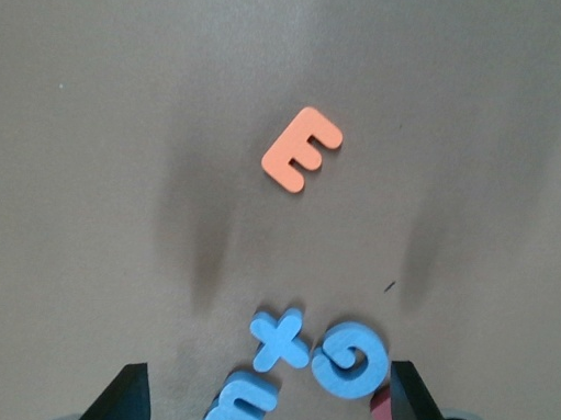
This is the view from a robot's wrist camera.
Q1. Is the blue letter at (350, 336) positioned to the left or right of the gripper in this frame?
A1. right

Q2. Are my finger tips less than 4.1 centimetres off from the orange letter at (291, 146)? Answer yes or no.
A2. no

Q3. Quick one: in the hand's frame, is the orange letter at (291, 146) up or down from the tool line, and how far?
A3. 8.6 centimetres up

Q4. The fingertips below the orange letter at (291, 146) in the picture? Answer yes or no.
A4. yes

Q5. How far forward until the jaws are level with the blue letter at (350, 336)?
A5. 1.7 centimetres

